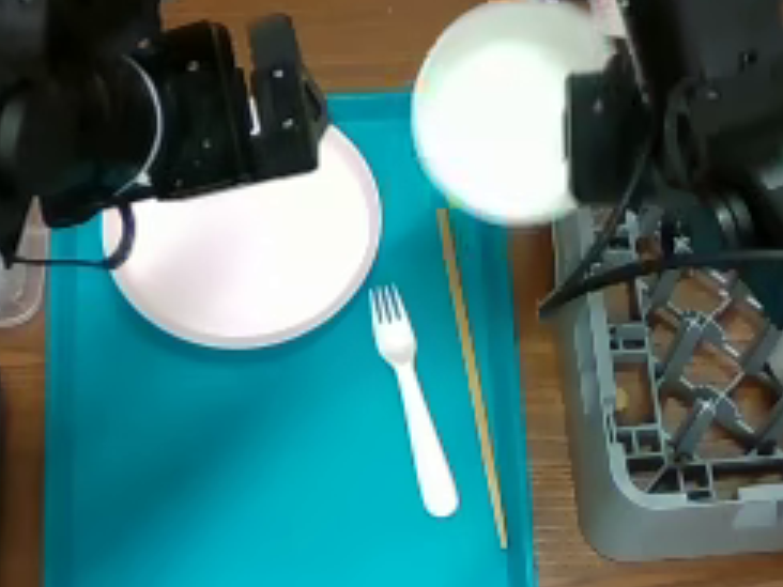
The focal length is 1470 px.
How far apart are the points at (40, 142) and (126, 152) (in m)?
0.103
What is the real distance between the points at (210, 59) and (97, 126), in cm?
7.2
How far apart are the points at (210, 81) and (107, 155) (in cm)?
6.3
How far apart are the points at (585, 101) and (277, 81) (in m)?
0.169
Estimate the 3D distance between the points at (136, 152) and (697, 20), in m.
0.226
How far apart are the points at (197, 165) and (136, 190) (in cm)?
3.0
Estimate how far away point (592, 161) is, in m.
0.714
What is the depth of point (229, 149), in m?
0.601
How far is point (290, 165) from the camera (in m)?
0.614
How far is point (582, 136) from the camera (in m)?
0.709
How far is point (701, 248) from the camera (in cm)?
57.5
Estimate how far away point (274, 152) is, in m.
0.616
